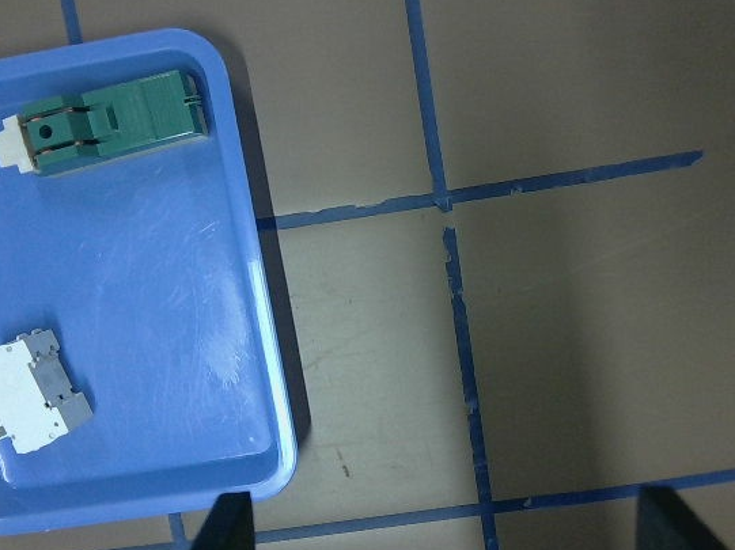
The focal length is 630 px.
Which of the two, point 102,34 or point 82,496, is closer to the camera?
point 102,34

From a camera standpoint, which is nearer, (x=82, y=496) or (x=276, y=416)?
(x=276, y=416)

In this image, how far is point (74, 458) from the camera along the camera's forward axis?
493 millimetres

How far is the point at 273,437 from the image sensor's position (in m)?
0.476

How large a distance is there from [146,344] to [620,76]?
0.393 meters

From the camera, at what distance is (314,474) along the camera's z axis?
484 mm

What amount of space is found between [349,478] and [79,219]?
0.279m

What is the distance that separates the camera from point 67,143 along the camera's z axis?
0.420 meters

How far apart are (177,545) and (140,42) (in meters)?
0.374

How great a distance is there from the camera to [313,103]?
0.449 m

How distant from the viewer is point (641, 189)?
1.448ft

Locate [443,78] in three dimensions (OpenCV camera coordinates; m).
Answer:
(0.053, -0.138, 0.441)

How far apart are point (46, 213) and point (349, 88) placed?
240 mm

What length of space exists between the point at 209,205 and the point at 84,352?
14.8 centimetres

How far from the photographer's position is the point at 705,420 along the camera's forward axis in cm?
45.9

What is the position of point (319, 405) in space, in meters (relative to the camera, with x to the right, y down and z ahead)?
(-0.036, 0.098, 0.476)

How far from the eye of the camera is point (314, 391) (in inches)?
18.70

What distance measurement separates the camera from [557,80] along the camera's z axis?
436mm

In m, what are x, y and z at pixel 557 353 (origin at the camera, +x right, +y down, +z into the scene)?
(0.140, 0.058, 0.460)

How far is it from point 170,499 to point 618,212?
387 millimetres
